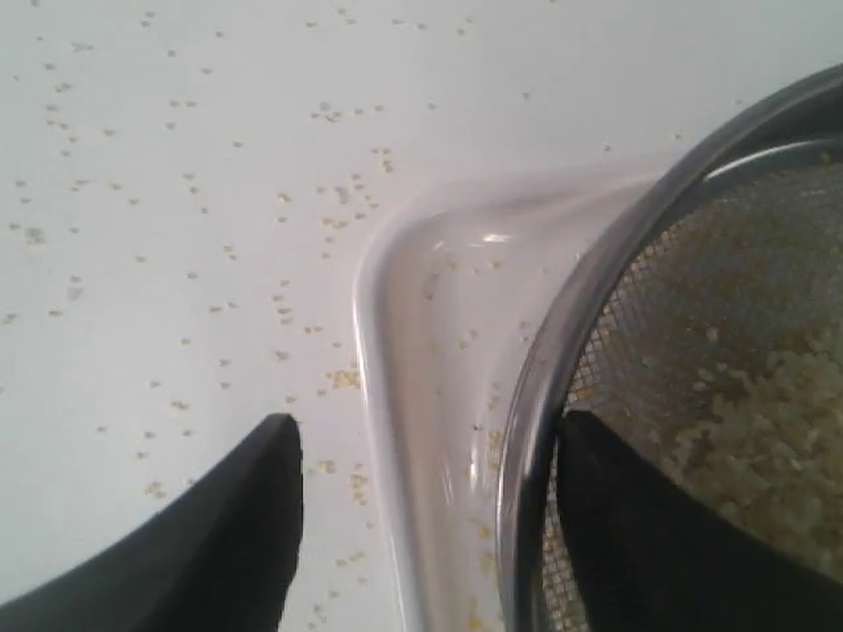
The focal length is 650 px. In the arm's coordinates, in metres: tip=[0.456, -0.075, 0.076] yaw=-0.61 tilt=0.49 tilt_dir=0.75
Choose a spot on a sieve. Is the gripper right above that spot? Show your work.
Sieve: pixel (727, 250)
Going straight down, the gripper lands at: (403, 430)
Error right in the image ≈ 0.084 m
Error up in the image ≈ 0.046 m
Image right, in the arm's axes = (cos(yaw), sin(yaw)) = (cos(-0.61), sin(-0.61)) = (0.820, -0.573)
Image up, in the arm's axes = (-sin(yaw), cos(yaw)) = (0.573, 0.820)
Move = error right × image right + error up × image up = 0.084 × (0.820, -0.573) + 0.046 × (0.573, 0.820) = (0.095, -0.010) m
Target = tip + move = (0.456, -0.075) + (0.095, -0.010) = (0.551, -0.085) m
Length of the move = √(0.095² + (-0.010)²) = 0.096 m
Lined up (within 0.02 m)? 0.096 ≥ 0.02, so no
